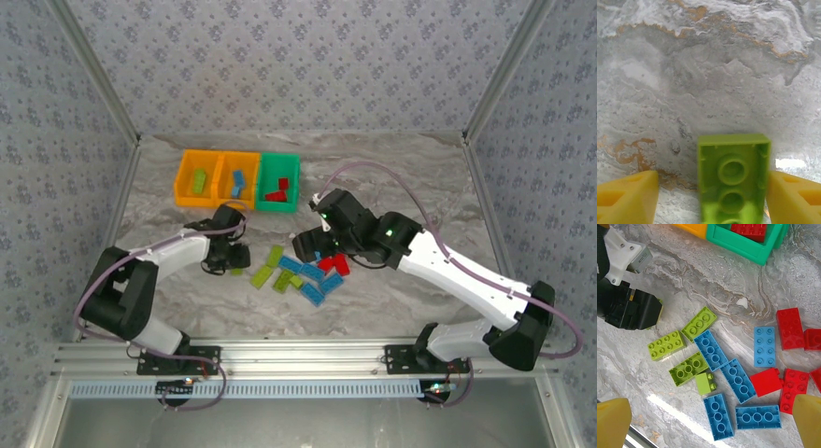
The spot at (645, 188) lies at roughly 7.6 cm from the camera.
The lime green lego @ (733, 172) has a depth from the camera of 8.5 cm.
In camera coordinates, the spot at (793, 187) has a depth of 7.0 cm.
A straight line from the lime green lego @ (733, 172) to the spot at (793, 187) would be 2.6 cm long.
